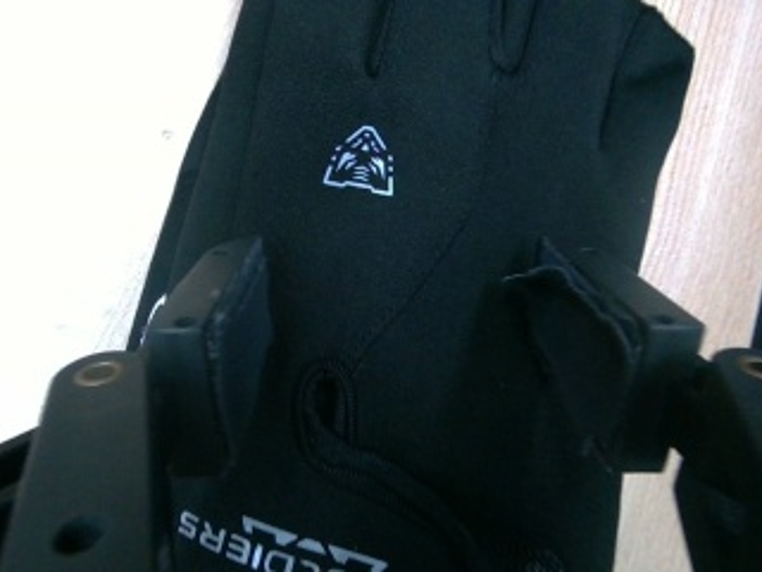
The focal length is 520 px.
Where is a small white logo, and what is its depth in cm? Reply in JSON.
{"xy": [360, 160], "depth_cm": 9.6}
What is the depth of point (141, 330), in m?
0.116
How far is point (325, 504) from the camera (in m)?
0.081
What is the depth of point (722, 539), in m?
0.060
